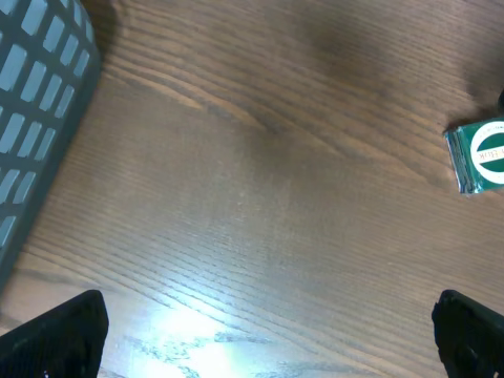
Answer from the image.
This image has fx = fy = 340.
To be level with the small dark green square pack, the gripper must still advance 21.7 cm.
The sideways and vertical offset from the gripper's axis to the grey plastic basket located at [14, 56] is 14.5 cm left and 5.6 cm up.
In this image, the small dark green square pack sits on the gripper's right.
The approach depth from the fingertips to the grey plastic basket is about 13.7 cm.
